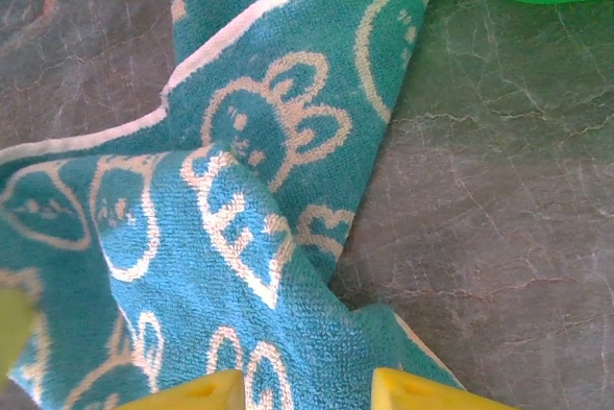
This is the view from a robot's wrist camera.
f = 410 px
The in-plane displacement between the gripper axis and the towel at (x=177, y=217) amounts to 4.3 cm left and 1.9 cm up.
The scene depth at the towel at (x=177, y=217) is 13.5 cm.
